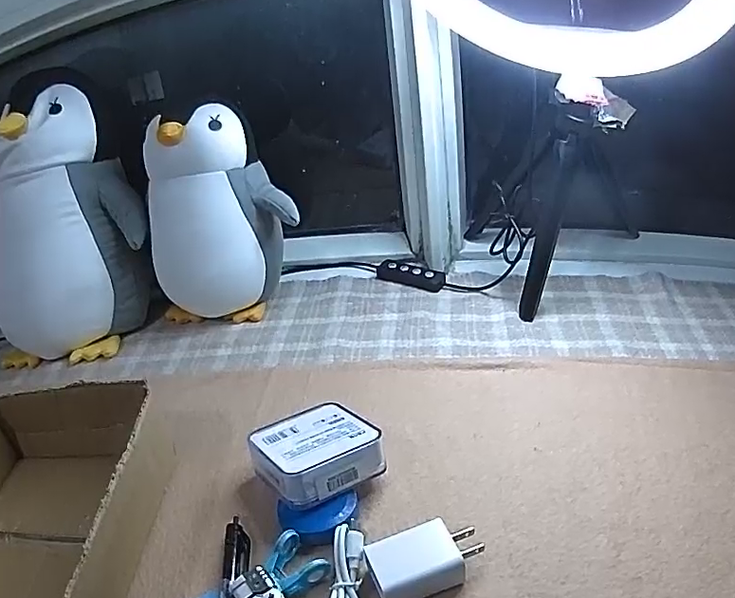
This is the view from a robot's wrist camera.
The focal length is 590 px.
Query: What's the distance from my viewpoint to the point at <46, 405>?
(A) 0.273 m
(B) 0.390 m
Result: B
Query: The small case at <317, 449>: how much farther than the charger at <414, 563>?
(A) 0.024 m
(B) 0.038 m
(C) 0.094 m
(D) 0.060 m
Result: D
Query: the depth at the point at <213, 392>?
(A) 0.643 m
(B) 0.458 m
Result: B
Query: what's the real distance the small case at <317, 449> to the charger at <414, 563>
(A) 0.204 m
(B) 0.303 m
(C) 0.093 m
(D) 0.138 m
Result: C
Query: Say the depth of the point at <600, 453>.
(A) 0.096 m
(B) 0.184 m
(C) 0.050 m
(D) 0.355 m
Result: D
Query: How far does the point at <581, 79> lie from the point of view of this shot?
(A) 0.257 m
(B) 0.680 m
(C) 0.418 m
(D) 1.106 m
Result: C
